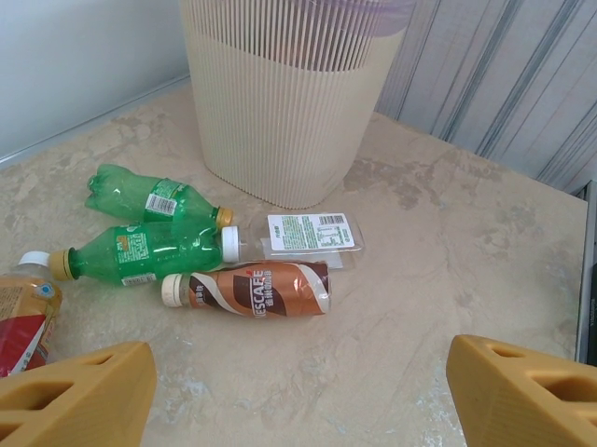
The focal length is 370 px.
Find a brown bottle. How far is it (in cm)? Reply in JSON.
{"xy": [256, 289], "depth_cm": 33.9}
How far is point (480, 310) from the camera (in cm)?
41.5
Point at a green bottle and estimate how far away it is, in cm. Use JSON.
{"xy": [125, 195], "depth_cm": 39.8}
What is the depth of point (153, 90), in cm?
67.4
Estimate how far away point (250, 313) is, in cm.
34.8
